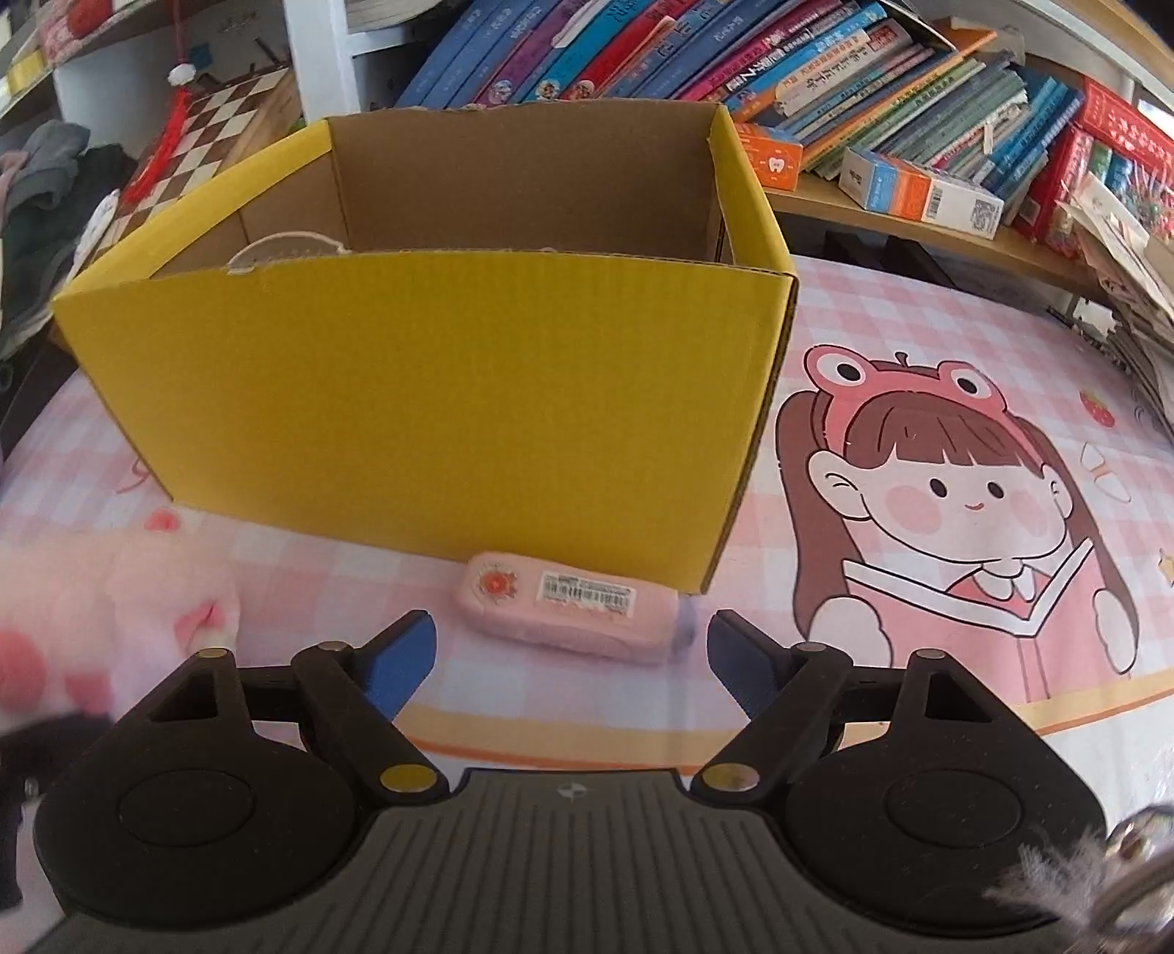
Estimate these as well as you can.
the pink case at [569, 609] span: 7.8 cm
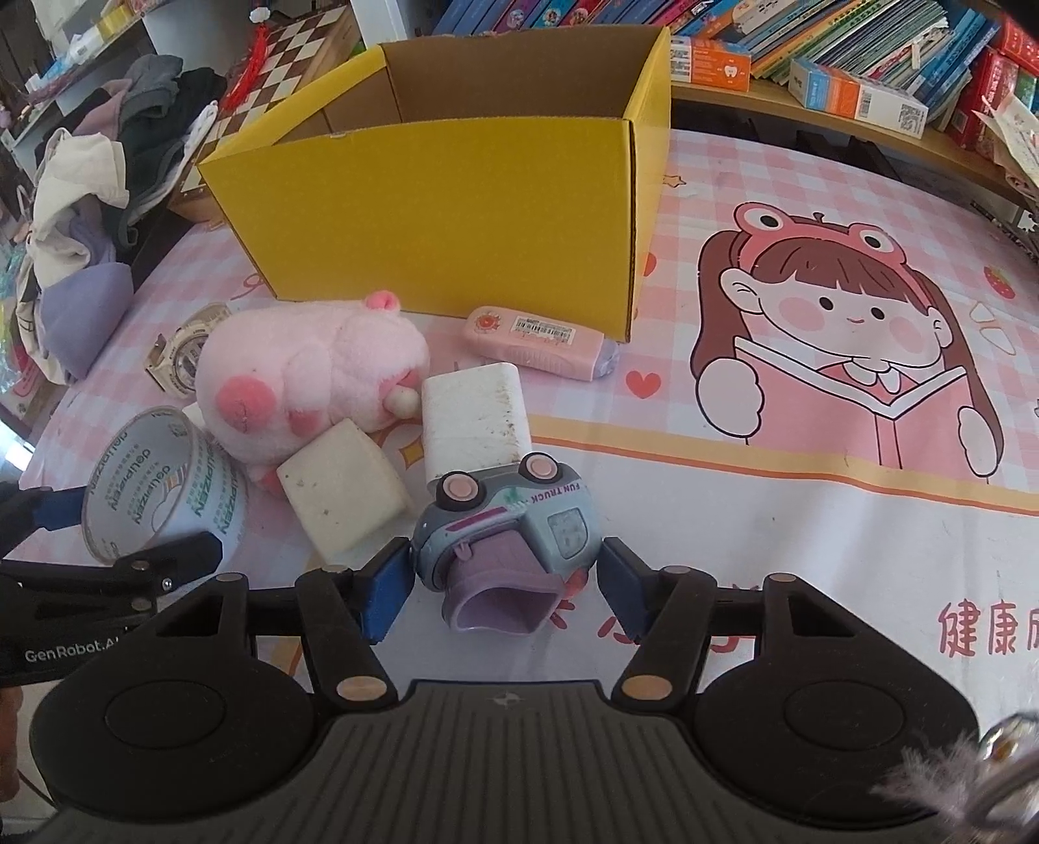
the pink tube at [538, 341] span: 7.5 cm
